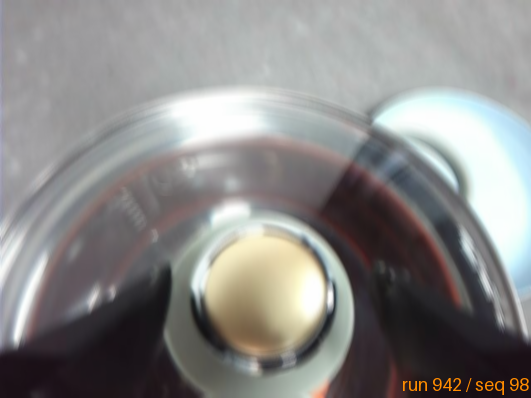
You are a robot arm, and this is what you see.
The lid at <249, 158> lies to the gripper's left.
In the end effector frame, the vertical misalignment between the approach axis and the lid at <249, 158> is 1.7 centimeters up.
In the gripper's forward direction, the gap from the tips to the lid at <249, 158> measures 10.1 centimeters.
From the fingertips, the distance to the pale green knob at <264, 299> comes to 1.8 centimeters.
